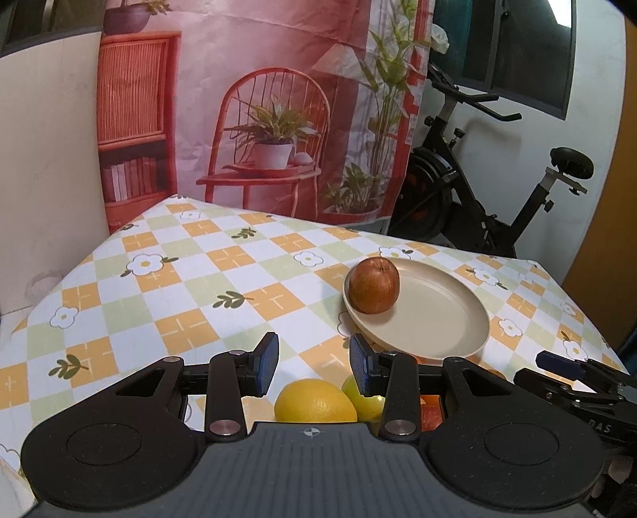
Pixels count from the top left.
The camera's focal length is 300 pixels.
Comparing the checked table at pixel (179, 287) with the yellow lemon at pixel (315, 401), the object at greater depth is the checked table.
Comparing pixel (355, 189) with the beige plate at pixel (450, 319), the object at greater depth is pixel (355, 189).
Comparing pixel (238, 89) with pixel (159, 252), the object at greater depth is pixel (238, 89).
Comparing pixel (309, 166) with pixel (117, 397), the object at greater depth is pixel (309, 166).
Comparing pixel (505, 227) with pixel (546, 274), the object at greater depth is pixel (505, 227).
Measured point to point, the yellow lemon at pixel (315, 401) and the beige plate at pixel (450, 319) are 24.7 centimetres apart.
